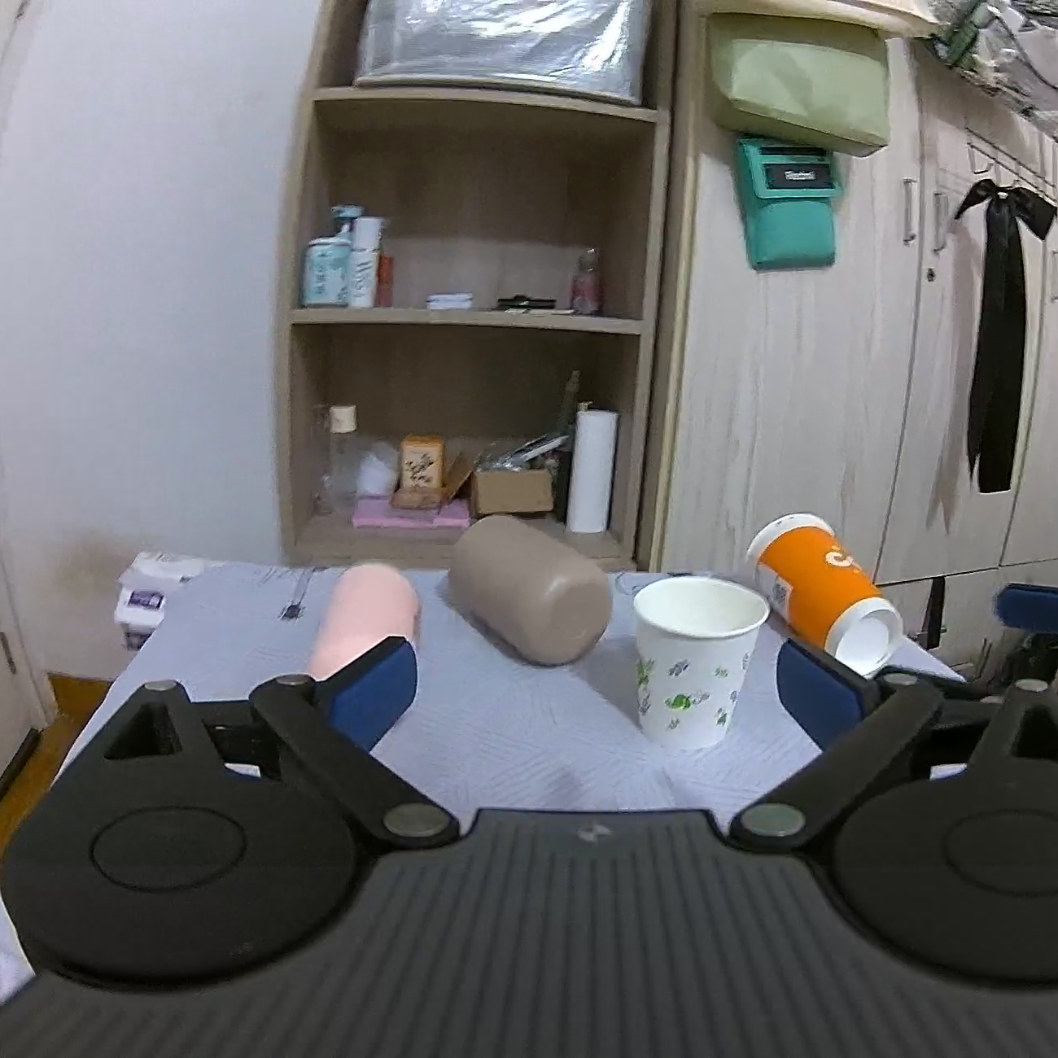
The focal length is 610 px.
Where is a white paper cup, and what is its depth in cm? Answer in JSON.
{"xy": [675, 677], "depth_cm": 30.3}
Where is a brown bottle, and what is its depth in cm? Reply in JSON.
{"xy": [517, 578], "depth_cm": 38.5}
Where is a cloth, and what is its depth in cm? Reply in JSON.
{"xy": [1000, 339], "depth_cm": 73.6}
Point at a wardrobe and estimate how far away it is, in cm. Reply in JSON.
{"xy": [815, 391], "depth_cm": 80.6}
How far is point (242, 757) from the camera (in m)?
0.082
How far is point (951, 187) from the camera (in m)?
0.763
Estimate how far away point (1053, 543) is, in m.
1.087
